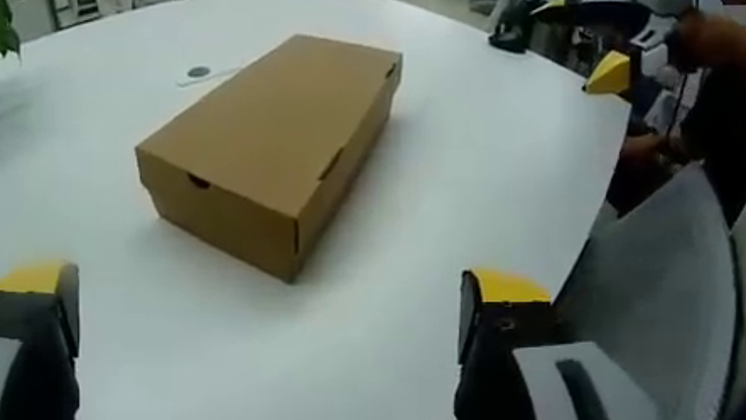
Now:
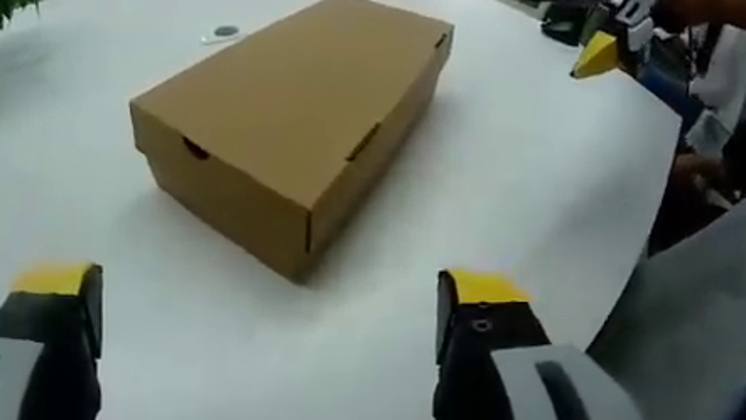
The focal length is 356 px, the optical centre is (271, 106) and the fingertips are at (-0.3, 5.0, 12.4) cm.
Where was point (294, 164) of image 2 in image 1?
[279, 183]
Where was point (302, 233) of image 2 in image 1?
[291, 238]
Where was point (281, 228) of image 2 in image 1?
[271, 237]
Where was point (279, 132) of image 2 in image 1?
[264, 162]
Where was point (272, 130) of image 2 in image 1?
[258, 162]
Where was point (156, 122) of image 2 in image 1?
[161, 162]
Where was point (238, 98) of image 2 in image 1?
[227, 138]
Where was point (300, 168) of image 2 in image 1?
[284, 186]
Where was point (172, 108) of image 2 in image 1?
[173, 150]
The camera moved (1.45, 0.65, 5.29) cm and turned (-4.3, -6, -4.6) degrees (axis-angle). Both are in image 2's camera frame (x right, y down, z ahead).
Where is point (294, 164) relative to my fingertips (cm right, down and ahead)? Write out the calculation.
In image 1: (279, 183)
Lens distortion: small
With the camera's turn undone = (279, 183) rotated by (4.3, 6, 4.6) degrees = (311, 158)
Disparity in x = 311 - 294 = 17 px
Pixels from centre = 311 - 271 = 40 px
Depth = (focal length · move right - pixels from centre · move ahead) / disparity = (356 · 1.45 - 40 · 5.29) / 17 = (516.2 - 211.6) / 17 = 304.6 / 17 = 17.9 cm
Right of the camera = (x - centre x) · depth / focal length = (294 - 271) · 17.9 / 356 = 1.2 cm
Down from the camera = (y - centre y) · depth / focal length = (164 - 106) · 17.9 / 356 = 2.9 cm
Offset = (right, down, depth) - fingertips = (1.2, 2.9, 17.9) - (-0.3, 5.0, 12.4) = (1.5, -2.1, 5.5) cm
Would closing now pinch that exact spot? no
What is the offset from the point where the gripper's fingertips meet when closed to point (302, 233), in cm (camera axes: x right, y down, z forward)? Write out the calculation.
In image 1: (291, 238)
Lens distortion: too large to triangulate
Depth ≈ 17.8 cm
Right of the camera ≈ 1.6 cm
Down from the camera ≈ 6.7 cm
Offset = (right, down, depth) - fingertips = (1.6, 6.7, 17.8) - (-0.3, 5.0, 12.4) = (1.9, 1.7, 5.4) cm
Would closing now pinch that exact spot? no
